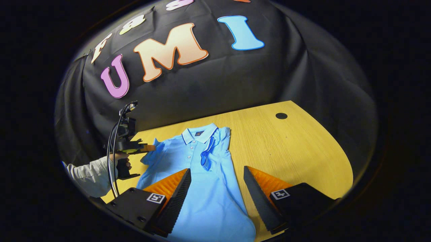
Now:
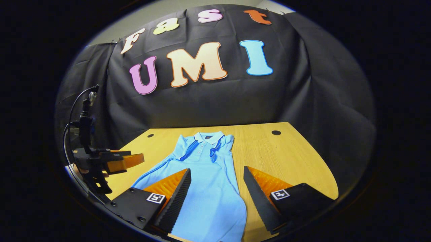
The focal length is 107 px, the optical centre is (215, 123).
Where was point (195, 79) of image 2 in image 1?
[170, 67]
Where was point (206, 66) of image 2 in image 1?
[181, 49]
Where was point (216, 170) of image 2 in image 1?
[211, 182]
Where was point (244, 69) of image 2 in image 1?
[229, 45]
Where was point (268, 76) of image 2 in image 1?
[259, 49]
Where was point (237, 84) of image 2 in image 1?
[223, 62]
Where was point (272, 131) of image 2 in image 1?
[276, 115]
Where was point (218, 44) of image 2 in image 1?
[191, 24]
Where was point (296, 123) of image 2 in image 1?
[301, 101]
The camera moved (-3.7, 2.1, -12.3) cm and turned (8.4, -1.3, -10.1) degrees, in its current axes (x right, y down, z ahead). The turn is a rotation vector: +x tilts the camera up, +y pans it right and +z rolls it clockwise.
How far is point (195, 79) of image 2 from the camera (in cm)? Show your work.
In image 1: (170, 67)
Lens distortion: too large to triangulate
Depth ≈ 58.7 cm
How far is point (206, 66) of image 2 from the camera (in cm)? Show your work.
In image 1: (181, 49)
Lens distortion: too large to triangulate
Depth ≈ 55.0 cm
